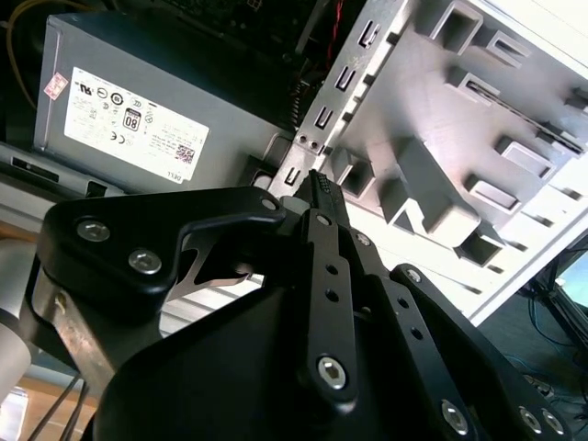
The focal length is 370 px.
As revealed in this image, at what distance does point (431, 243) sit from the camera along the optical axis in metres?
0.43

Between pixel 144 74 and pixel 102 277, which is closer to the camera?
pixel 102 277

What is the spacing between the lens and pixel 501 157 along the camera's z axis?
0.37 m

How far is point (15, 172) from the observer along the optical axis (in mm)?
216

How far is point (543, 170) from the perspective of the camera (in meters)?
0.36

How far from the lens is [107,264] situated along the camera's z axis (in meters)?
0.07

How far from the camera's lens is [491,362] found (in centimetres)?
9.0

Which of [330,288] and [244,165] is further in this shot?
[244,165]

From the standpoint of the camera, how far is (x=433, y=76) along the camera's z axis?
33.0 centimetres

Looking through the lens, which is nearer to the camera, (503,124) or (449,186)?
(449,186)

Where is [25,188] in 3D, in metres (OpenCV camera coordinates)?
(-0.162, -0.017, 0.218)

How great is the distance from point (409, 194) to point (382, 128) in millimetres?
70

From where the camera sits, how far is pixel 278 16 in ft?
0.98

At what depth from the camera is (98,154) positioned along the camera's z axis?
0.22 metres

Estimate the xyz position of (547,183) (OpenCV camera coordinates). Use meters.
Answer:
(0.273, -0.037, 0.386)

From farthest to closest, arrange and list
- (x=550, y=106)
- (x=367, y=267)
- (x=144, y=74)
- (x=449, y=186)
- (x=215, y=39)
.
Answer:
(x=550, y=106) > (x=215, y=39) > (x=449, y=186) > (x=144, y=74) > (x=367, y=267)

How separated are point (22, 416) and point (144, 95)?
102.7 centimetres

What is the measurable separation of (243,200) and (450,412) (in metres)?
0.08

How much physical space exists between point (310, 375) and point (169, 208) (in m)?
0.06

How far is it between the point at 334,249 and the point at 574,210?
423 mm

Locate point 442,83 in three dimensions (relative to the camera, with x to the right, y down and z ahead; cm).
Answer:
(13.7, -12.4, 33.3)

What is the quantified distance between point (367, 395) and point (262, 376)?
0.072 feet

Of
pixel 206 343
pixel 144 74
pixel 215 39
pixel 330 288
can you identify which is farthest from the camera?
pixel 215 39
